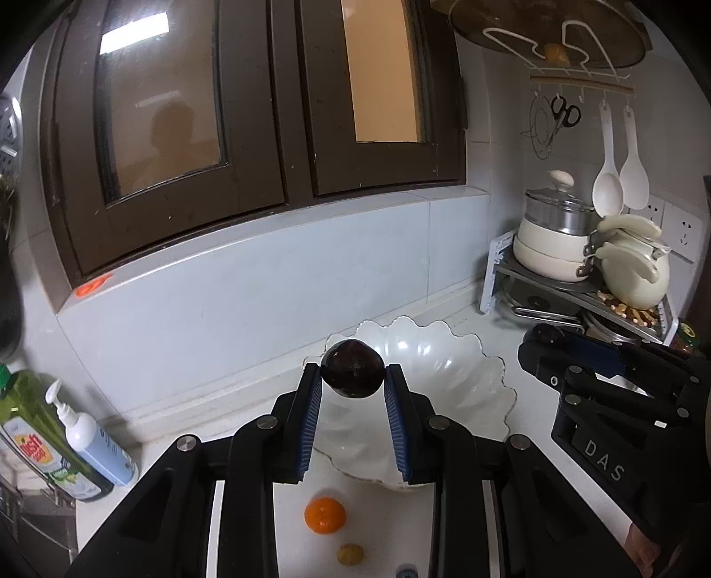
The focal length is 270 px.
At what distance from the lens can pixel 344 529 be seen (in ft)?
0.737

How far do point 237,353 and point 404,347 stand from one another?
256mm

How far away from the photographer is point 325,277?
0.382 metres

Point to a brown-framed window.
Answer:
[249,111]

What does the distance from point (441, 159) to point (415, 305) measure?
0.302 metres

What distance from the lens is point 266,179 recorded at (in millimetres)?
342

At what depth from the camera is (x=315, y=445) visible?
0.262m

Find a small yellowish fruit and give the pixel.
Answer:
(350,555)

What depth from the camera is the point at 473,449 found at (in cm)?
6.1

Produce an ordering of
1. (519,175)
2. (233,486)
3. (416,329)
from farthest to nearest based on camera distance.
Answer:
(519,175)
(416,329)
(233,486)

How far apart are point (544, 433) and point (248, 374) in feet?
1.463

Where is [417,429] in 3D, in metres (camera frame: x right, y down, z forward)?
(0.020, 0.038, 0.074)

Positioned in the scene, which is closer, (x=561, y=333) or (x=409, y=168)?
(x=561, y=333)

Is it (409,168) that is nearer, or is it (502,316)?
(409,168)

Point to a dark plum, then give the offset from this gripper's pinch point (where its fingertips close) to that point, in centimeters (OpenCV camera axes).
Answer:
(352,368), offset (0.0, -0.6, -1.5)

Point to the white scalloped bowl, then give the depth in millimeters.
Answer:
(449, 378), 385 millimeters

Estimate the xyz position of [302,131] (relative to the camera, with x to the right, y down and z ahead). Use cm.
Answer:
(-7.1, -24.5, 33.3)

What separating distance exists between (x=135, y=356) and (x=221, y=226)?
21.8 cm

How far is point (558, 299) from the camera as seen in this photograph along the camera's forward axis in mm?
476

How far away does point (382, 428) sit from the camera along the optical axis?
0.336 m

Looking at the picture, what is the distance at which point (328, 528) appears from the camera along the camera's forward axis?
21.0 centimetres
